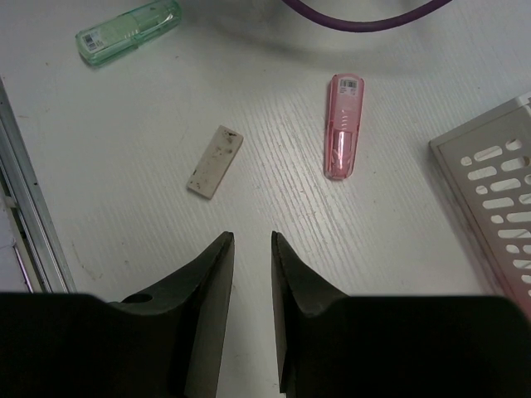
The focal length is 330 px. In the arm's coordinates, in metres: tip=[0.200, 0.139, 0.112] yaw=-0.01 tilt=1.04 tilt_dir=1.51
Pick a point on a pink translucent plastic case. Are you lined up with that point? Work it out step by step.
Pink translucent plastic case: at (343, 126)
Spot straight below the gripper: (246, 245)
Gap right in the picture: about 0.074 m
Gap up in the picture: about 0.093 m
Picture right, in the arm's axes = (cos(yaw), sin(yaw)) = (cos(-0.01), sin(-0.01)) = (1.000, -0.010)
Picture up, in the arm's axes = (-sin(yaw), cos(yaw)) = (0.010, 1.000)
Move = gap right * picture right + gap up * picture up = 0.074 * (1.000, -0.010) + 0.093 * (0.010, 1.000) = (0.075, 0.092) m
New position = tip + move = (0.200, 0.139) + (0.075, 0.092) = (0.275, 0.231) m
Distance to move = sqrt(0.075^2 + 0.092^2) = 0.119 m
Lined up (within 0.02 m)? 0.119 >= 0.02, so no
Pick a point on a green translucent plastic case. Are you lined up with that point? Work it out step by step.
Green translucent plastic case: at (129, 31)
Spot straight below the gripper: (246, 245)
Gap right in the picture: about -0.095 m
Gap up in the picture: about 0.165 m
Picture right, in the arm's axes = (cos(yaw), sin(yaw)) = (cos(-0.01), sin(-0.01)) = (1.000, -0.010)
Picture up, in the arm's axes = (-sin(yaw), cos(yaw)) = (0.010, 1.000)
Move = gap right * picture right + gap up * picture up = -0.095 * (1.000, -0.010) + 0.165 * (0.010, 1.000) = (-0.093, 0.166) m
New position = tip + move = (0.200, 0.139) + (-0.093, 0.166) = (0.107, 0.305) m
Distance to move = sqrt((-0.093)^2 + 0.166^2) = 0.190 m
Lined up (within 0.02 m)? 0.190 >= 0.02, so no
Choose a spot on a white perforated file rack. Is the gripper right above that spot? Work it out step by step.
White perforated file rack: at (498, 182)
Spot straight below the gripper: (246, 245)
Gap right in the picture: about 0.172 m
Gap up in the picture: about 0.043 m
Picture right, in the arm's axes = (cos(yaw), sin(yaw)) = (cos(-0.01), sin(-0.01)) = (1.000, -0.010)
Picture up, in the arm's axes = (-sin(yaw), cos(yaw)) = (0.010, 1.000)
Move = gap right * picture right + gap up * picture up = 0.172 * (1.000, -0.010) + 0.043 * (0.010, 1.000) = (0.172, 0.041) m
New position = tip + move = (0.200, 0.139) + (0.172, 0.041) = (0.372, 0.180) m
Distance to move = sqrt(0.172^2 + 0.041^2) = 0.177 m
Lined up (within 0.02 m)? 0.177 >= 0.02, so no
